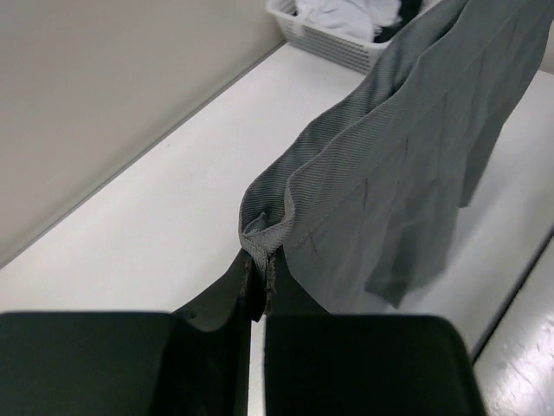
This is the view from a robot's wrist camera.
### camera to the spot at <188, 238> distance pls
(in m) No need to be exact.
0.61

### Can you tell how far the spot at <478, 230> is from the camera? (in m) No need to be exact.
0.53

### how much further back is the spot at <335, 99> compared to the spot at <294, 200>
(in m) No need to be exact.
0.59

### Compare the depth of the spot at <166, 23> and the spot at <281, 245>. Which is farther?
spot at <166, 23>

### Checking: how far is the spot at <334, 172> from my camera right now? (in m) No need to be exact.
0.16

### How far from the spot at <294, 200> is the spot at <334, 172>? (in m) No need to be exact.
0.03

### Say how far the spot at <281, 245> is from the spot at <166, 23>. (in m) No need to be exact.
0.66

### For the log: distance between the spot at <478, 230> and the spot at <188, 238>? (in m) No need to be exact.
0.48

